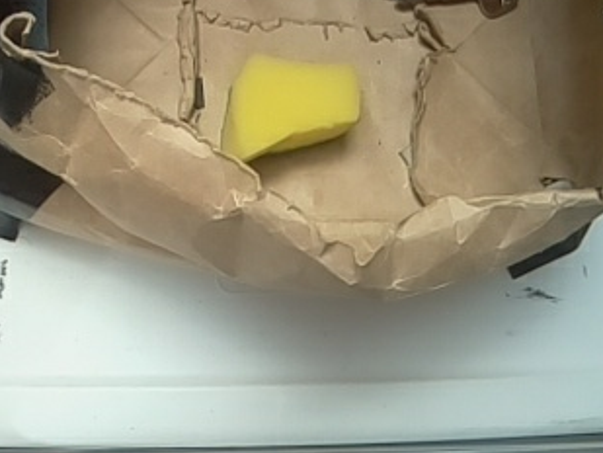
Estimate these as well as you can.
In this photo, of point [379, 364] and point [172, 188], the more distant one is point [379, 364].
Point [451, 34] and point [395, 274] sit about 18.1 centimetres from each other.
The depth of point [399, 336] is 28.6 centimetres.
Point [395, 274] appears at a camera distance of 17.1 centimetres.
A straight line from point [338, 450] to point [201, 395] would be 6.3 centimetres long.
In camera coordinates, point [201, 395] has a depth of 26.9 centimetres.
